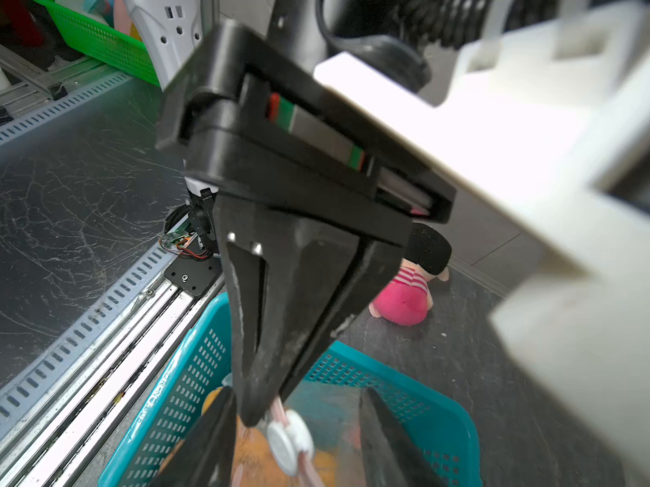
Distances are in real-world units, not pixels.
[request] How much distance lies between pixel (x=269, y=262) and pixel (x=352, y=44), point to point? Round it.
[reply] 6 centimeters
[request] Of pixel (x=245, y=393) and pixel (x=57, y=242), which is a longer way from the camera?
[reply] pixel (x=57, y=242)
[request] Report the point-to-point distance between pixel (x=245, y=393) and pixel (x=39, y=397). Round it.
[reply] 41 centimeters
